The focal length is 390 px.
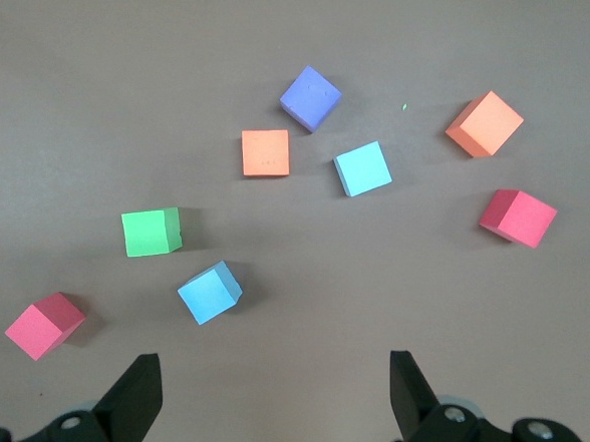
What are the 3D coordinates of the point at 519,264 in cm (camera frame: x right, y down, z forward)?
(34.3, 6.6, 58.4)

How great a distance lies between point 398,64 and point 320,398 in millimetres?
525

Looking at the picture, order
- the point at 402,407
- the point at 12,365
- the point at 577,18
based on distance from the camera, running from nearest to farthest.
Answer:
1. the point at 402,407
2. the point at 577,18
3. the point at 12,365

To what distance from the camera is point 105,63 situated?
57.1 cm

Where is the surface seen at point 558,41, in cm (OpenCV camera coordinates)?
(38.1, -26.0, 54.8)

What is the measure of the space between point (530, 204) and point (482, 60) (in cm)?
22.0

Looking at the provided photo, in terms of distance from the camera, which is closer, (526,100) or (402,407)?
(402,407)

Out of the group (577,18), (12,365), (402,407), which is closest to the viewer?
(402,407)

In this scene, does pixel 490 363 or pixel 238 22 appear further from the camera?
pixel 490 363

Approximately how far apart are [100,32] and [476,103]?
54.6 centimetres

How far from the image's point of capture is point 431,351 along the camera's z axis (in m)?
0.60

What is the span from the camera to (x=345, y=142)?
1.883 ft

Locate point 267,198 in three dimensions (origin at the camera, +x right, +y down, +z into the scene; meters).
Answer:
(-0.041, -0.033, 0.587)

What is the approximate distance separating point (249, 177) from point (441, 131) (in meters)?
0.29

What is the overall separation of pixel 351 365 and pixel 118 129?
0.51 metres

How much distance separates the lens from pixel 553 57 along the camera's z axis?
0.55 m

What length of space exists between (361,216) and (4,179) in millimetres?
546

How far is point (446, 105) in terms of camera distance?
0.56 metres

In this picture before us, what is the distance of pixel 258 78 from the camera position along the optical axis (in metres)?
0.57

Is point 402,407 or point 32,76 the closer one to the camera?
point 402,407

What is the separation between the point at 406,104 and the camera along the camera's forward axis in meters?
0.56

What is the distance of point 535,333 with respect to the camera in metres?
0.59

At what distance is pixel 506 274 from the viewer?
0.59m
